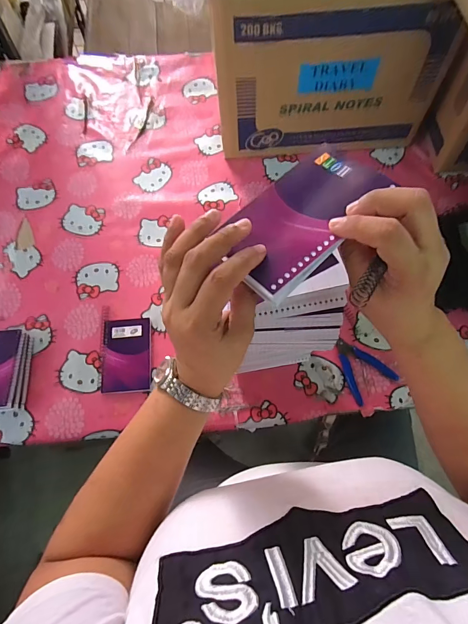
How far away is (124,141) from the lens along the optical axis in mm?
829

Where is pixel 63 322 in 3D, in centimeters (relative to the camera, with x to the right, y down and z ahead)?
(-30.3, 2.3, 65.1)

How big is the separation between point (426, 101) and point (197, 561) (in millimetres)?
841

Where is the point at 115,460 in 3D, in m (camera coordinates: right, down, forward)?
(-0.104, 0.132, 0.307)

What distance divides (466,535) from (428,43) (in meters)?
0.715

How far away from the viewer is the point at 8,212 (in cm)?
75.7

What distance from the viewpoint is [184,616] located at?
7.40 inches

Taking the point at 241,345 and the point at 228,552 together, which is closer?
the point at 228,552

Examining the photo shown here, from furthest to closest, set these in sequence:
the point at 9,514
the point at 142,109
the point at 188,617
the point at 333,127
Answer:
the point at 9,514
the point at 142,109
the point at 333,127
the point at 188,617

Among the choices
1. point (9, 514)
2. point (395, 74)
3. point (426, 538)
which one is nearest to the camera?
point (426, 538)

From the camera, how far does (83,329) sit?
64.1cm

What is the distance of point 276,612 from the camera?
0.604 feet

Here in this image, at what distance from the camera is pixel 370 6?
22.18 inches

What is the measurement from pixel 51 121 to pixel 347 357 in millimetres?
820

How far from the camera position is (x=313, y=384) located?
582 mm

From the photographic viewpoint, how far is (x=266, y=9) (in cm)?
55.7

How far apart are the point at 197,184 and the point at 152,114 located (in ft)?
0.725

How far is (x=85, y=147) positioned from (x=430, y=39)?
26.72 inches

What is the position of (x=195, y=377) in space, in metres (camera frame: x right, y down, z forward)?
(-0.031, 0.055, 0.290)

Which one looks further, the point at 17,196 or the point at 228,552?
the point at 17,196

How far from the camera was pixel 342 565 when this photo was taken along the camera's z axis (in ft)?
0.677

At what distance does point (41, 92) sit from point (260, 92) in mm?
551

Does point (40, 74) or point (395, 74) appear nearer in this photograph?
point (395, 74)
